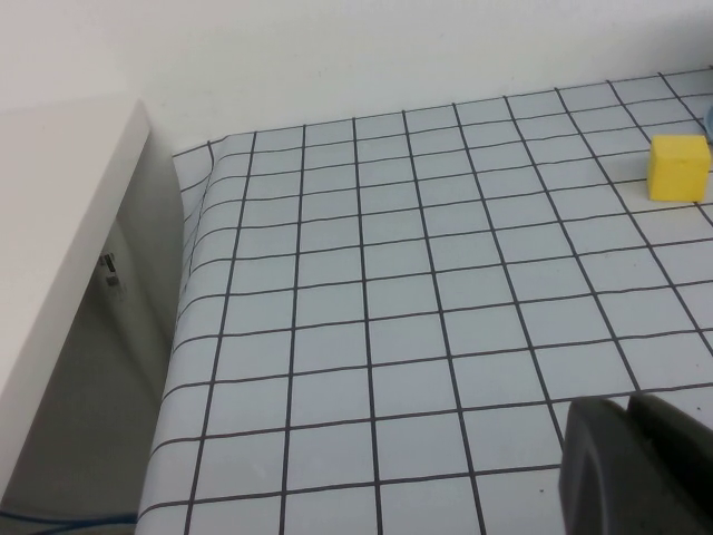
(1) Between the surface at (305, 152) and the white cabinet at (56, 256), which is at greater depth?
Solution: The surface at (305, 152), it's more distant.
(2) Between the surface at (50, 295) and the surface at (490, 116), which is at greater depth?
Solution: The surface at (490, 116), it's more distant.
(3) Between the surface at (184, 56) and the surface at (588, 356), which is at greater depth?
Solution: The surface at (184, 56), it's more distant.
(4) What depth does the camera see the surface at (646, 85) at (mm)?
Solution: Close to 726mm.
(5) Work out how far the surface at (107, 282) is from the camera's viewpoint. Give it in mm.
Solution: Roughly 780mm from the viewpoint.
